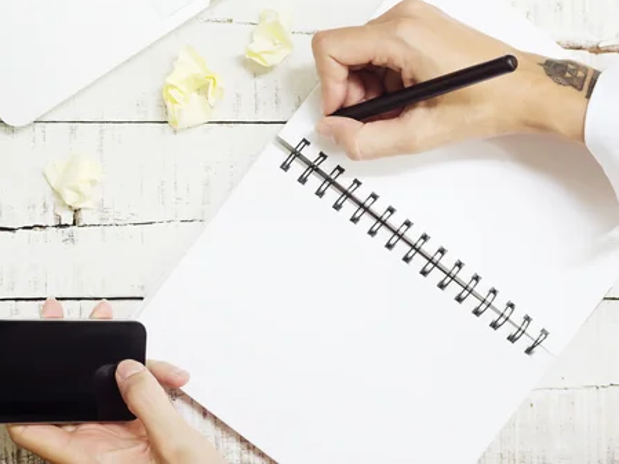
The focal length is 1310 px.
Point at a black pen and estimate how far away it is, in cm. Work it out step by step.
Position in the image: (430, 88)
Opposite edges: (332, 114), (517, 61)
Span in the image = sqrt((517 - 332)**2 + (114 - 61)**2) = 192 px
True span ~ 12.5 cm
Depth = focal length * true span / span in the image = 1310 * 12.5 / 192 = 85.3 cm
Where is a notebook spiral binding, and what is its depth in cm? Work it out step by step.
Position in the image: (408, 243)
Opposite edges: (279, 138), (538, 344)
Span in the image = sqrt((538 - 279)**2 + (344 - 138)**2) = 331 px
True span ~ 23.7 cm
Depth = focal length * true span / span in the image = 1310 * 23.7 / 331 = 93.8 cm
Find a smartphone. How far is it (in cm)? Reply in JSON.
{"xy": [39, 371], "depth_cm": 88.7}
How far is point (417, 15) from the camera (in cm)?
89.6
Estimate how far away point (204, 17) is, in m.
0.956
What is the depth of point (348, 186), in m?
0.939
